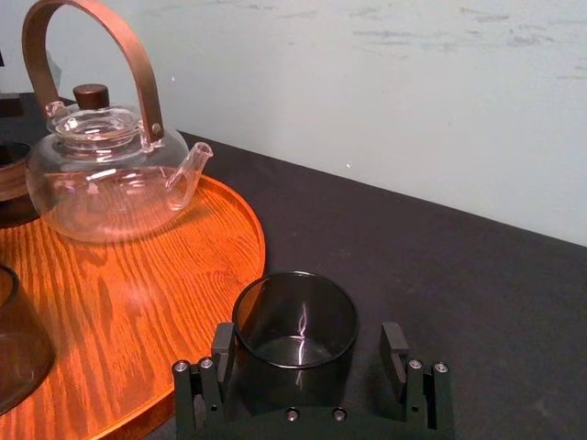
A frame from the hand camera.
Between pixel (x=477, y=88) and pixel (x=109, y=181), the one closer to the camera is pixel (x=109, y=181).
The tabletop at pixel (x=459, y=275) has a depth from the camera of 12.1 in.
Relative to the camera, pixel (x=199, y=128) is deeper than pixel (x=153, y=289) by 10.8 in.
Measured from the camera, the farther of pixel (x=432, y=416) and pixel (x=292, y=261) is pixel (x=292, y=261).
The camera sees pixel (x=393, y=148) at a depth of 16.1 in.
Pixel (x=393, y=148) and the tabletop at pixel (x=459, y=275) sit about 6.7 in from each other.
